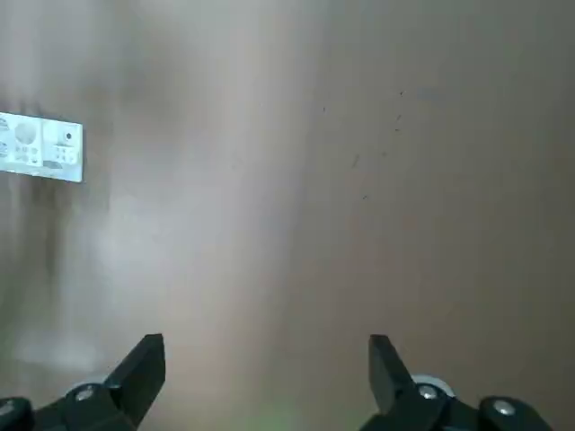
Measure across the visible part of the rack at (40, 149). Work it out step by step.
True size ≈ 10.2 cm
Opposite edges: (36, 176), (45, 118)
Size in the image = √((45 − 36)² + (176 − 118)²) = 59 px
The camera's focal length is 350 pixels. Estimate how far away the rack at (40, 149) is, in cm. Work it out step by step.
Depth = focal length × true size / size in the image = 350 × 10.2 / 59 = 60.5 cm
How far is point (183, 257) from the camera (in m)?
0.62
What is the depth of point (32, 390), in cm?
69.6
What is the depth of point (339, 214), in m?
0.58
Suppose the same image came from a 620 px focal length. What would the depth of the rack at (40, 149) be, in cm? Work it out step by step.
Depth = focal length × true size / size in the image = 620 × 10.2 / 59 = 107.2 cm
